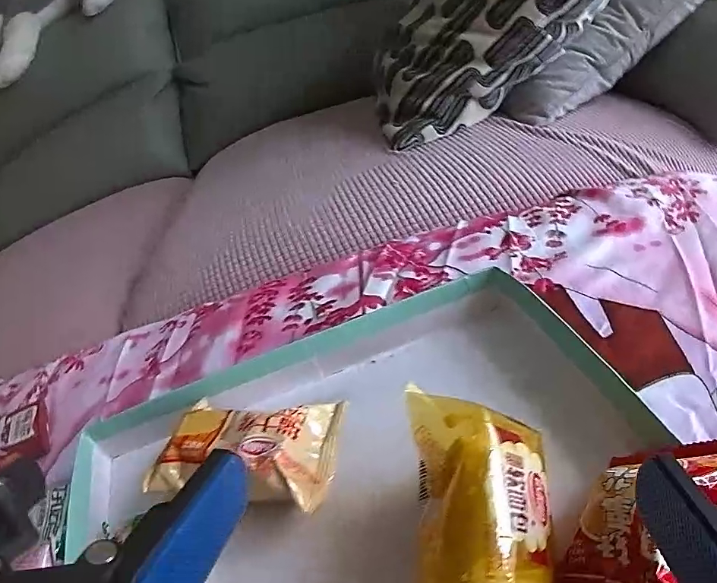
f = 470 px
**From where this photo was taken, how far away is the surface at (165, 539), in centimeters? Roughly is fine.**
I'd estimate 7 cm.

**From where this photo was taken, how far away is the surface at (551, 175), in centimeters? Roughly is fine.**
I'd estimate 43 cm.

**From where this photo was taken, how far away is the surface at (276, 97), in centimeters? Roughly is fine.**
I'd estimate 86 cm.

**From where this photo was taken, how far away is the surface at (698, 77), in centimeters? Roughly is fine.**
I'd estimate 45 cm.

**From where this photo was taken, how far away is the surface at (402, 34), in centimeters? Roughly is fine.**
I'd estimate 55 cm.

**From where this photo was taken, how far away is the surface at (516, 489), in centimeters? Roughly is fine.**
I'd estimate 14 cm.

